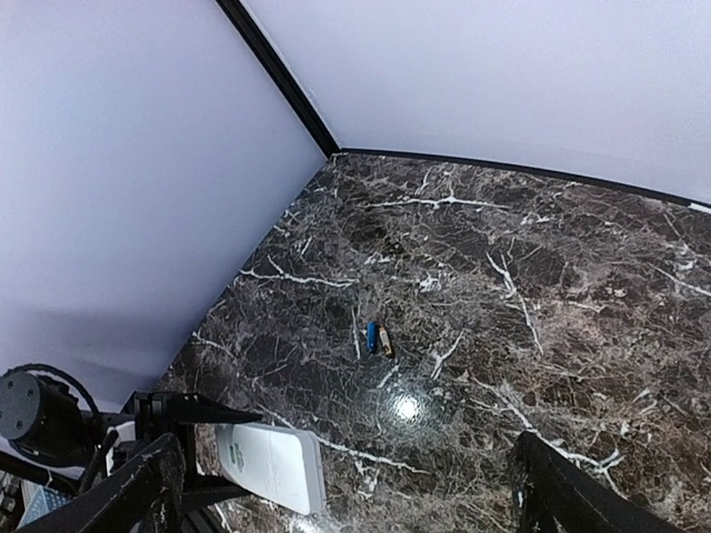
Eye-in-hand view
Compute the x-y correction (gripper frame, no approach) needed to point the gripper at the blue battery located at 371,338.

0.034 m right and 0.221 m down

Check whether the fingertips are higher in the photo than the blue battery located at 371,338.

no

